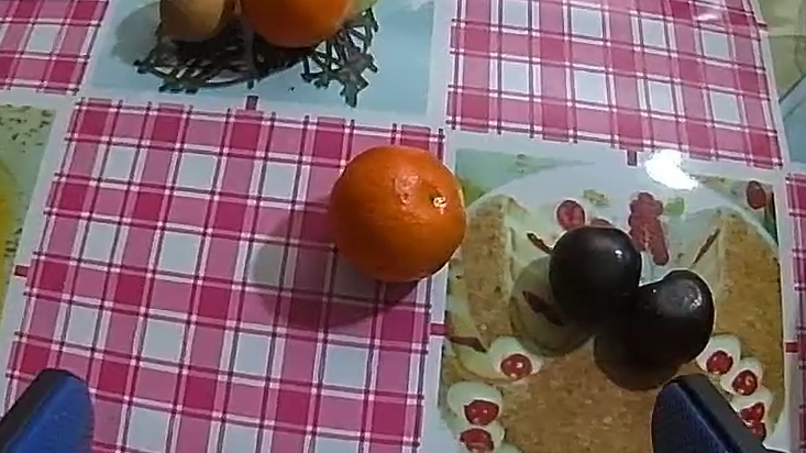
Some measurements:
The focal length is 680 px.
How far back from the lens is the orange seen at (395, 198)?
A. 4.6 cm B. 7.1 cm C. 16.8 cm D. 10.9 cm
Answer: C.
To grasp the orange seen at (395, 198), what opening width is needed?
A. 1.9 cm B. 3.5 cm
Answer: B.
